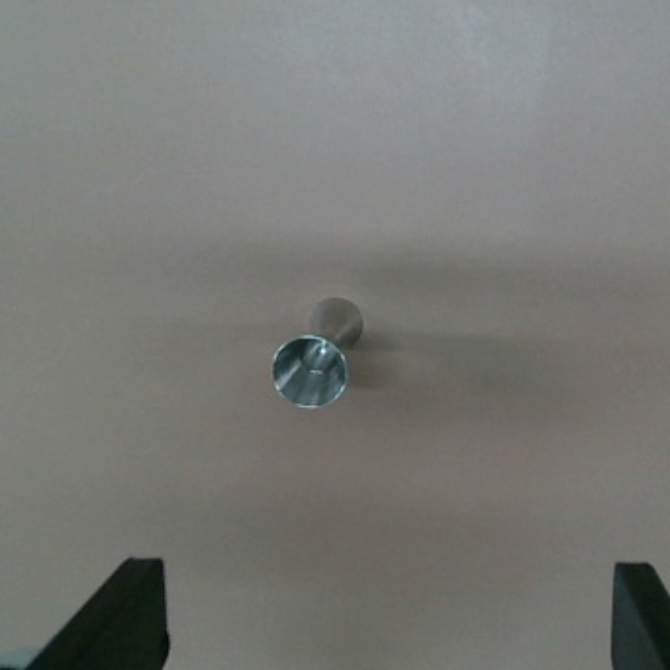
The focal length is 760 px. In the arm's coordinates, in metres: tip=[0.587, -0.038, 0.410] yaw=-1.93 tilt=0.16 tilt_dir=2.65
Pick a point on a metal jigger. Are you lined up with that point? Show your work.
Metal jigger: at (310, 365)
Spot straight below the gripper: (438, 235)
Gap right in the picture: about -0.080 m
Gap up in the picture: about -0.064 m
Picture right, in the arm's axes = (cos(yaw), sin(yaw)) = (cos(-1.93), sin(-1.93)) = (-0.352, -0.936)
Picture up, in the arm's axes = (-sin(yaw), cos(yaw)) = (0.936, -0.352)
Move = gap right * picture right + gap up * picture up = -0.080 * (-0.352, -0.936) + (-0.064) * (0.936, -0.352) = (-0.032, 0.097) m
Target = tip + move = (0.587, -0.038) + (-0.032, 0.097) = (0.555, 0.059) m
Length of the move = sqrt((-0.032)^2 + 0.097^2) = 0.102 m
Lined up (within 0.02 m)? 0.102 >= 0.02, so no
